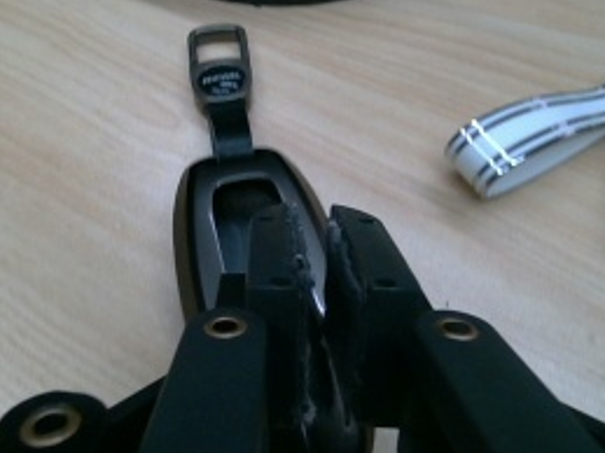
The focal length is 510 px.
camera distance difference the striped strap @ (x=536, y=138) vs point (x=195, y=253) (cm) = 2.2
the black key fob @ (x=225, y=225) depth (cm) = 13.1
point (x=302, y=171) depth estimate (cm) = 15.9
point (x=78, y=173) vs point (x=143, y=300) farther = point (x=78, y=173)
distance camera to point (x=1, y=45) (cm) = 18.0
depth to point (x=568, y=351) (cm) = 13.3
point (x=419, y=356) camera depth (cm) = 7.3
